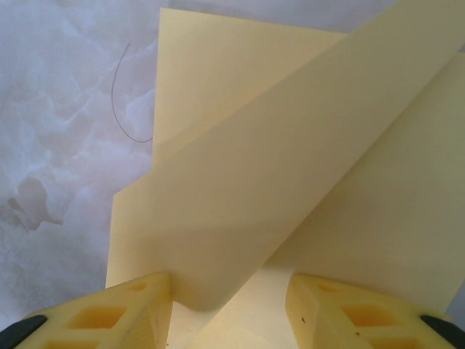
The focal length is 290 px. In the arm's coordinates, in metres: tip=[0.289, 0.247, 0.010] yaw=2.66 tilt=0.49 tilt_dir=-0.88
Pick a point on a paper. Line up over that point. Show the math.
Paper: at (212, 211)
Where the gripper would land: (234, 285)
Error right in the picture ≈ -0.007 m
Error up in the picture ≈ 0.026 m
Picture right, in the arm's axes = (cos(yaw), sin(yaw)) = (cos(2.66), sin(2.66)) = (-0.886, 0.463)
Picture up, in the arm's axes = (-sin(yaw), cos(yaw)) = (-0.463, -0.886)
Move = error right * picture right + error up * picture up = -0.007 * (-0.886, 0.463) + 0.026 * (-0.463, -0.886) = (-0.006, -0.026) m
Goal = tip + move = (0.289, 0.247) + (-0.006, -0.026) = (0.283, 0.221) m
Length of the move = sqrt((-0.006)^2 + (-0.026)^2) = 0.027 m
Lined up already (within 0.02 m)? 0.027 >= 0.02, so no
